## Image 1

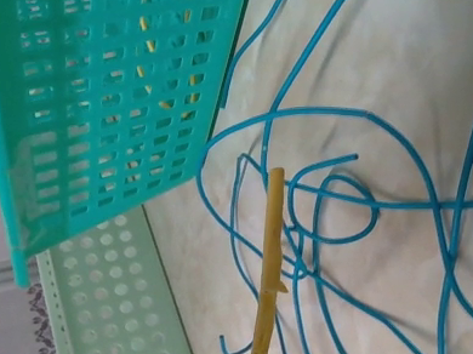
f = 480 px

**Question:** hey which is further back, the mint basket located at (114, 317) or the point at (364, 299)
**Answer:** The mint basket located at (114, 317).

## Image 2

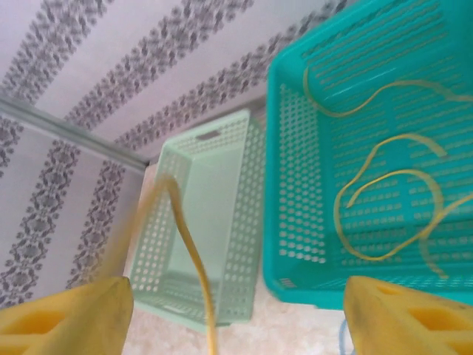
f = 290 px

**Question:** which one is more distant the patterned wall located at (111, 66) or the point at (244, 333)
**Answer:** The patterned wall located at (111, 66).

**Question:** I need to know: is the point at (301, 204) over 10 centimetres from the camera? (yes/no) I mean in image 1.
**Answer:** Yes.

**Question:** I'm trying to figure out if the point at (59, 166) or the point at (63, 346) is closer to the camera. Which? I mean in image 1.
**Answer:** The point at (59, 166).

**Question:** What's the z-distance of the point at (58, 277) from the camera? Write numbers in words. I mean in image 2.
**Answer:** Sixty-eight centimetres.

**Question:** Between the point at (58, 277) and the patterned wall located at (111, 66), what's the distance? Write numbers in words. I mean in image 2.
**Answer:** Fifty centimetres.

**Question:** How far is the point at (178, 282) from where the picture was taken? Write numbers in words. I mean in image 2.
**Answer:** Fifty-seven centimetres.

